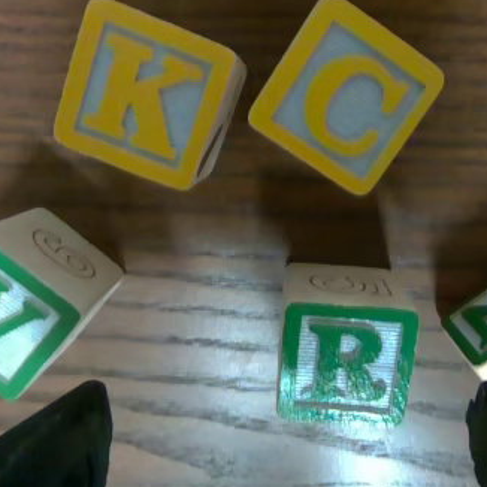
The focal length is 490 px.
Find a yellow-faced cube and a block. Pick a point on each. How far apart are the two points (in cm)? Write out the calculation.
Yellow-faced cube: pixel (154, 78), depth ≈ 9.5 cm
Block: pixel (353, 87), depth ≈ 9.5 cm
Offset across the image ≈ 3.9 cm
Depth offset = 9.5 - 9.5 = 0.0 cm
Distance = sqrt(offset across the image^2 + depth offset^2) = sqrt(3.9^2 + 0.0^2) = 3.9 cm
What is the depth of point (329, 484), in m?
0.152
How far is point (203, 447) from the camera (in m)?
0.149
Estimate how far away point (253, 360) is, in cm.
14.2
